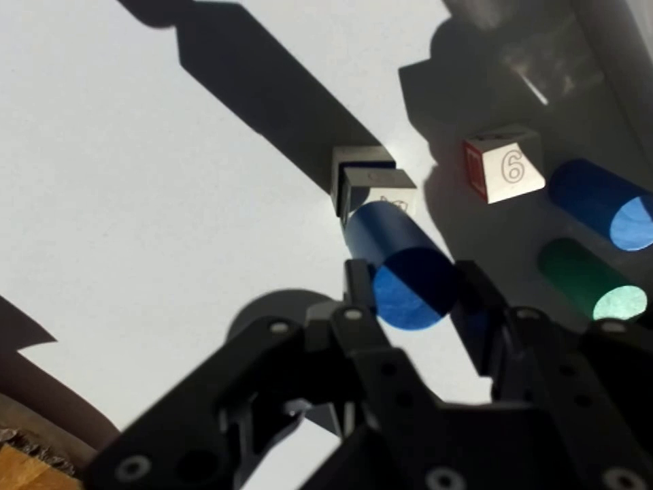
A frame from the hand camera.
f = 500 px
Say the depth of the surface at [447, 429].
7.9 cm.
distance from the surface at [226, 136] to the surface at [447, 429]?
21.5 cm.
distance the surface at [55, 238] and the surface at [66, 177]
3.8 cm.
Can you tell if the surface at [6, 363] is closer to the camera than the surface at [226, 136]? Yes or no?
No.
